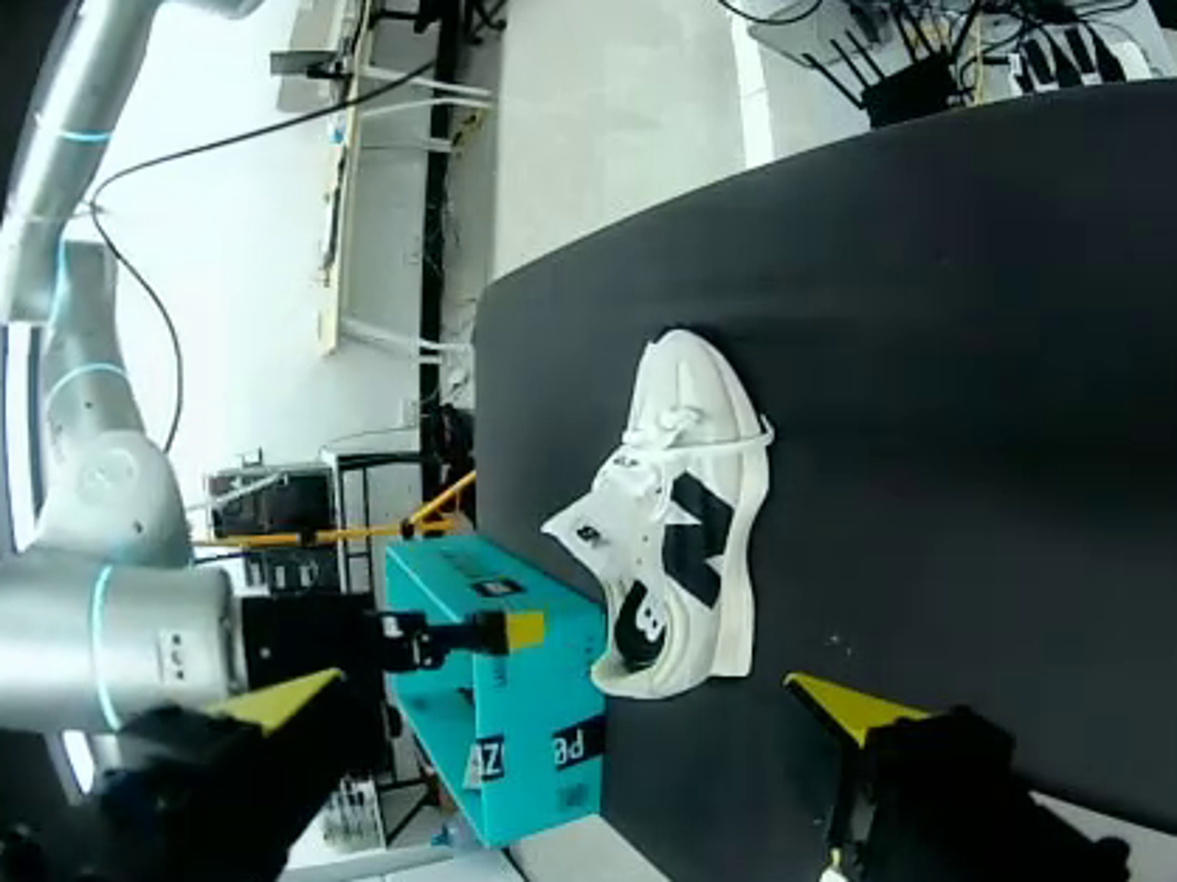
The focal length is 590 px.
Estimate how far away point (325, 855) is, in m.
2.814
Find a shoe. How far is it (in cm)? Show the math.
Location: (660, 531)
Edge pixels: (638, 698), (672, 330)
Apparent size = sqrt((672 - 638)^2 + (698 - 330)^2) = 370 px
True size ≈ 28.1 cm
Depth = focal length * true size / apparent size = 590 * 28.1 / 370 = 44.8 cm
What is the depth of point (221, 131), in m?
2.572
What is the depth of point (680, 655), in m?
0.418
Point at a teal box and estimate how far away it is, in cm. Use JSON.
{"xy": [508, 728], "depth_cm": 58.8}
